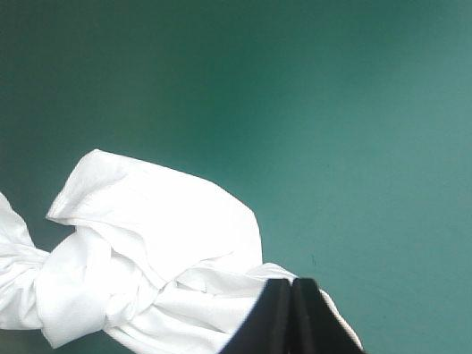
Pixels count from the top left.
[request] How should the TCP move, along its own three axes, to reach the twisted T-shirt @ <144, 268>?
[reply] Left by 12.5 cm, then down by 12.5 cm, then forward by 23.6 cm
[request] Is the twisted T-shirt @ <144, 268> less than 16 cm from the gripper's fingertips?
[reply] No
